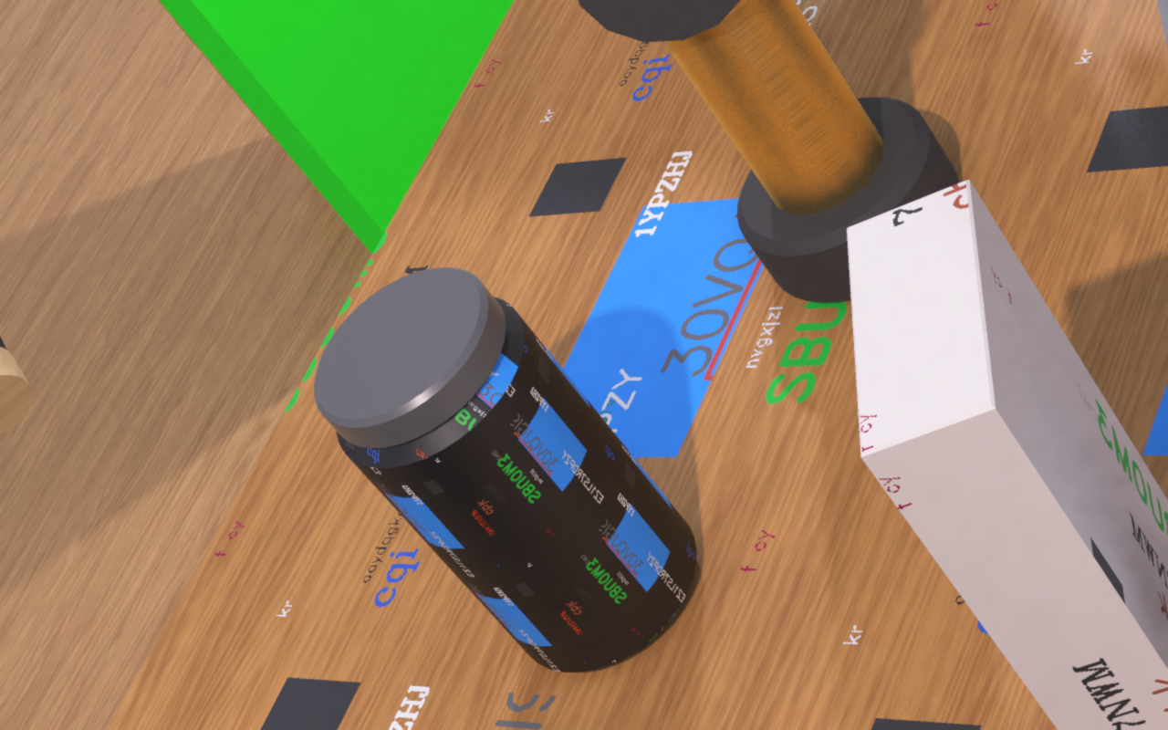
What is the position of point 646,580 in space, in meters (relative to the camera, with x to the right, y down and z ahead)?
(0.022, 0.076, 0.928)

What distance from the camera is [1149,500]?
2.627 ft

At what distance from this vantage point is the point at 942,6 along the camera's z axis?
1.103 metres

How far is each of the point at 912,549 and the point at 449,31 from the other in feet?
5.155

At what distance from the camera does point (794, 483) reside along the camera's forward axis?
961 millimetres

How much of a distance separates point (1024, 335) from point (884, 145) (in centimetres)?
28.4

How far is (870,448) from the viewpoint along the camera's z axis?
68.6 cm

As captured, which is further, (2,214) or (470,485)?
(2,214)

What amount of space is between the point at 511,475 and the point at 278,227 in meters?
1.750

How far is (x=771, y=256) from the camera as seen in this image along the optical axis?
1.006 metres

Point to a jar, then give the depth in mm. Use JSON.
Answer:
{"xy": [505, 469], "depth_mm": 879}

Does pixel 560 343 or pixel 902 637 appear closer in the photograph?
pixel 902 637

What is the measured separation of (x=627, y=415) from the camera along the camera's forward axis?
103.6cm

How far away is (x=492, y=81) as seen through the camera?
124.9 centimetres

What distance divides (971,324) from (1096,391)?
10.6cm

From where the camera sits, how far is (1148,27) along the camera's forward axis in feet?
3.363

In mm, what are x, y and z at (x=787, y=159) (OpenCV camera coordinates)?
(75, -76, 980)

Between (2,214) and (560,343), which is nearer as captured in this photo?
(560,343)
